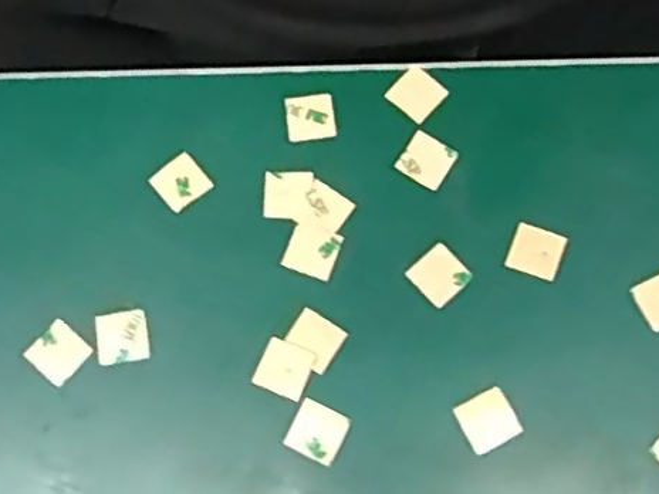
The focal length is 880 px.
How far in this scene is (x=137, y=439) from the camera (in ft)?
0.88

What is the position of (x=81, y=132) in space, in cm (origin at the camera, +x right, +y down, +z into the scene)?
(-8.3, -3.8, 29.8)

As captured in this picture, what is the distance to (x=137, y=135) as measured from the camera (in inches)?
11.59

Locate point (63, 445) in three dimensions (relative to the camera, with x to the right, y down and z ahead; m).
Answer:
(-0.081, 0.060, 0.271)

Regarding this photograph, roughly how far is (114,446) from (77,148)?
9.9cm

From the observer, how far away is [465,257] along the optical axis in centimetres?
27.7

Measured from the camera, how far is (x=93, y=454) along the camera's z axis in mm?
269

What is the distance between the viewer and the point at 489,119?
11.32 inches

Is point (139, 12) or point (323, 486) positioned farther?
point (139, 12)

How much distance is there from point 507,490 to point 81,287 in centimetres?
14.6

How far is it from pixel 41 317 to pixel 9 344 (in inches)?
0.49

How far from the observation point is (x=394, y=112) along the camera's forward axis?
0.950 ft

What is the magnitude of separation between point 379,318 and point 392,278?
13 mm

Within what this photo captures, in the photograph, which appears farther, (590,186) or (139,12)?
(139,12)

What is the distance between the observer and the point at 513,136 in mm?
287

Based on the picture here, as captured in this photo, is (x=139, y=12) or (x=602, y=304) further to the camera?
(x=139, y=12)

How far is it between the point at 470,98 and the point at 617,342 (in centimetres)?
9.1

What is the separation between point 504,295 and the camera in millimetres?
273

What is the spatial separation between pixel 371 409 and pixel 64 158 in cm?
13.1

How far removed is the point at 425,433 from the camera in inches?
10.39

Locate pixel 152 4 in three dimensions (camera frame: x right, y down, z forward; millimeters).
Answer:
(-78, -108, 396)
